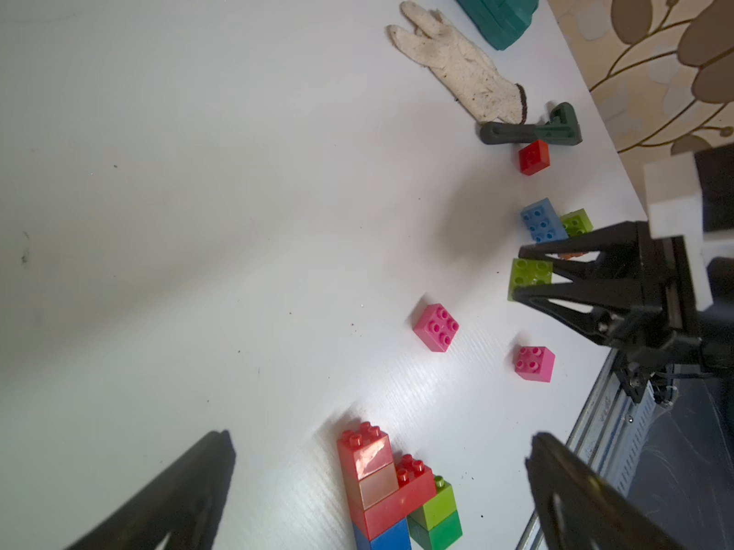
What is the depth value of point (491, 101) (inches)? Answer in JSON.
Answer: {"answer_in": 15.6}
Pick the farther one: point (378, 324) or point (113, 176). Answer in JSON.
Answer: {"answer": "point (378, 324)"}
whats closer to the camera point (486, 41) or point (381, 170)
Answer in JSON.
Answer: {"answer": "point (381, 170)"}
